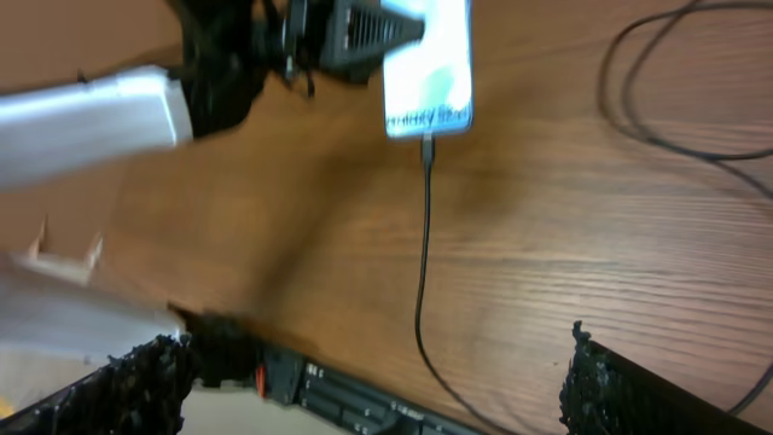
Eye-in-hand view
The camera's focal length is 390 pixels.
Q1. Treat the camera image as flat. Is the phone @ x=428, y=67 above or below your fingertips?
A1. Above.

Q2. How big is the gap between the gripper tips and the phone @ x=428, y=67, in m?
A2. Approximately 0.272 m.

